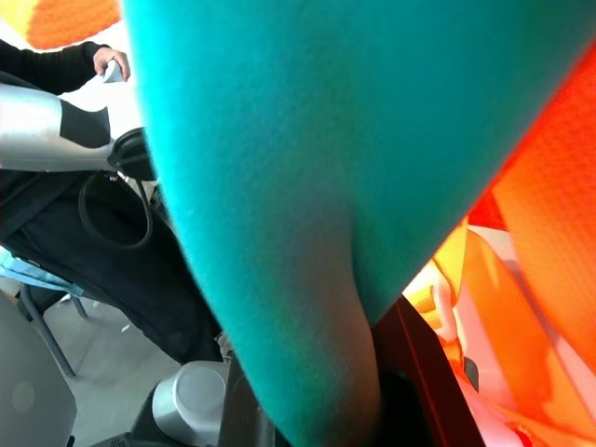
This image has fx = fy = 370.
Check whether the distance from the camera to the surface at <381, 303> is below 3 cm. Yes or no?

No.

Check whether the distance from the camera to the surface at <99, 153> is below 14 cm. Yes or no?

No.

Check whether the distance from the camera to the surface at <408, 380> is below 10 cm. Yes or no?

Yes.

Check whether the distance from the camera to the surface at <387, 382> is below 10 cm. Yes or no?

Yes.

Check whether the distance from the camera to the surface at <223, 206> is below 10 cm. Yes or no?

Yes.

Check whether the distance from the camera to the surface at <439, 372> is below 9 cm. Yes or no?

Yes.

